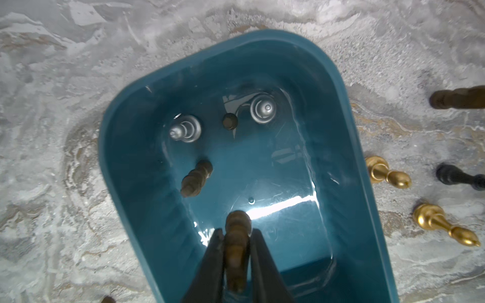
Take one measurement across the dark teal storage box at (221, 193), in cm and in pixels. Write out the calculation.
Actual size ≈ 16.1 cm
Edges: (121, 220), (363, 157)
Apparent size = √((363 - 121)² + (220 - 157)²) = 250 px
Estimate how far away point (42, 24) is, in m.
0.165
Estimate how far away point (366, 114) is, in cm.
16.1
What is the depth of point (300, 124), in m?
0.158
